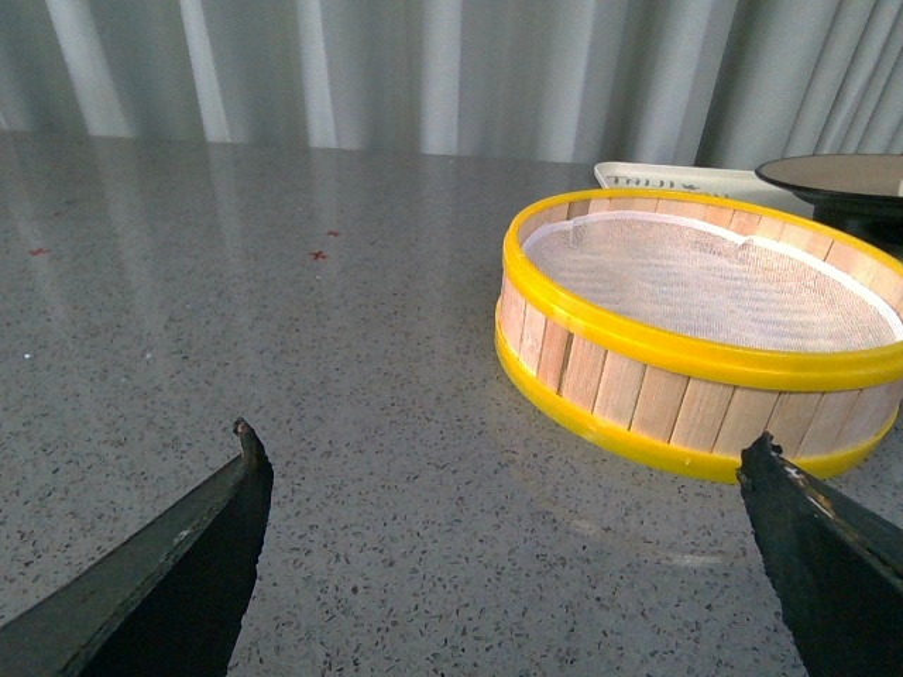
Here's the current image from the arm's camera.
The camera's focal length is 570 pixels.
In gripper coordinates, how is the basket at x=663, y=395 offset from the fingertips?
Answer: Right: 8.1 cm, down: 6.7 cm, forward: 11.7 cm.
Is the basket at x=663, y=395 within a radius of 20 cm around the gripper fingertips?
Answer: Yes.
